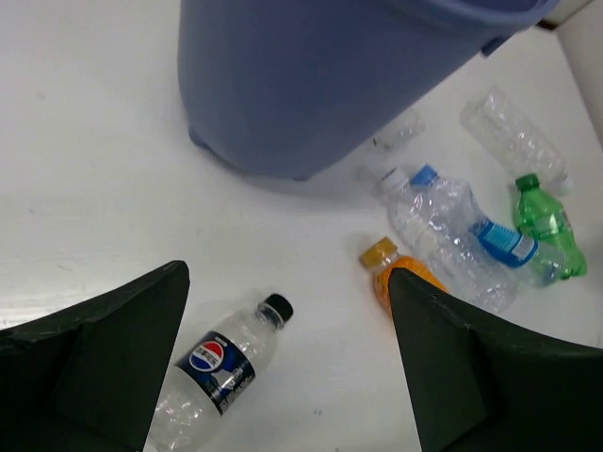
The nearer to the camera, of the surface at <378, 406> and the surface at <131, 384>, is the surface at <131, 384>.
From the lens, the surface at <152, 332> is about 11 centimeters away.
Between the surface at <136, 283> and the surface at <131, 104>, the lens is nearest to the surface at <136, 283>.
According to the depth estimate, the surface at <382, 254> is 41 centimeters from the camera.
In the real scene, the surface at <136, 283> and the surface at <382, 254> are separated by 32 centimeters, point to point.
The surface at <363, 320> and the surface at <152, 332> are 32 centimeters apart.
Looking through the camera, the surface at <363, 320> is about 41 centimeters away.
